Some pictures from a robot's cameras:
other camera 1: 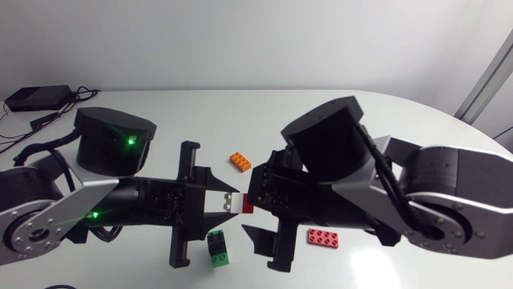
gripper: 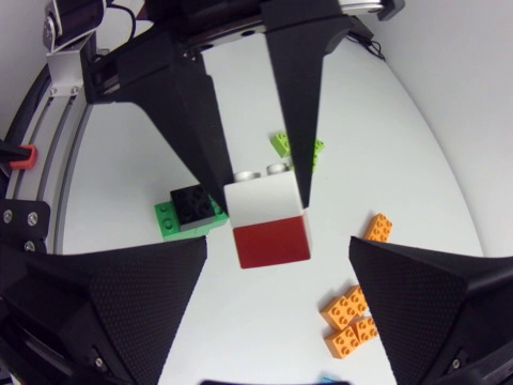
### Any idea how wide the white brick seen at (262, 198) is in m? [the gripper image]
~0.018 metres

